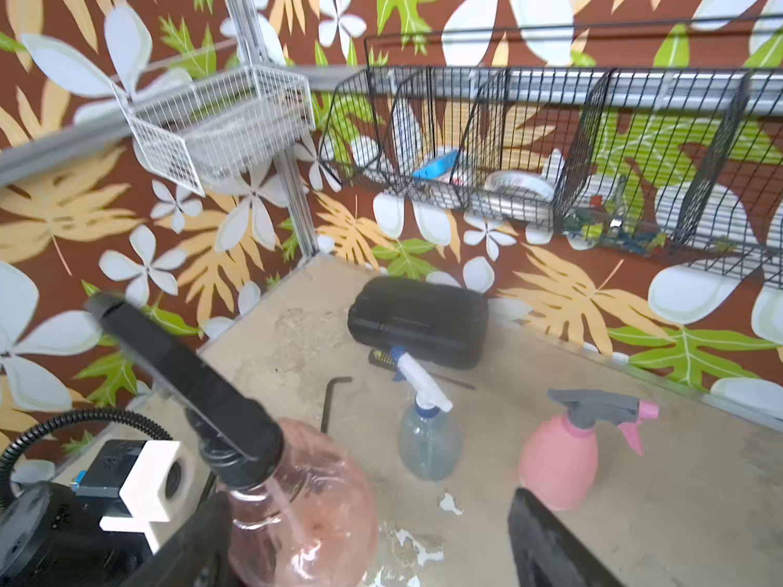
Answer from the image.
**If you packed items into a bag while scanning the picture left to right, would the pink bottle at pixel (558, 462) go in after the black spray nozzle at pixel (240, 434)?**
yes

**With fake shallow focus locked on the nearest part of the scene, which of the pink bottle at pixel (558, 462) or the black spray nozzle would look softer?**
the pink bottle

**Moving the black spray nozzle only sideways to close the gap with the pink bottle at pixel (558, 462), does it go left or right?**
right

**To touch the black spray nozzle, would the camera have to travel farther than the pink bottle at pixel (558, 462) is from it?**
no

